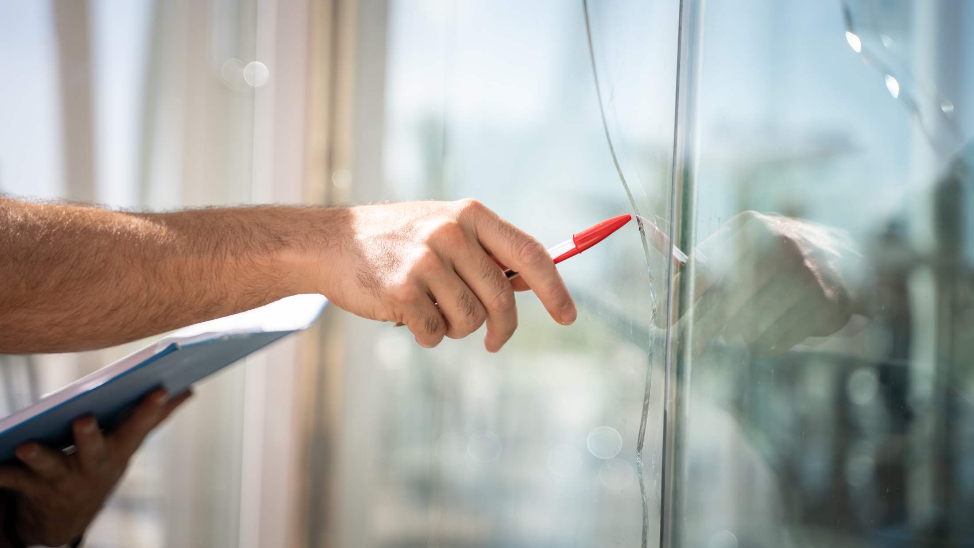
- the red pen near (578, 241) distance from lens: 0.395 meters.
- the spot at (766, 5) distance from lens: 0.380 meters.
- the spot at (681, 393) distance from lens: 0.404 meters.
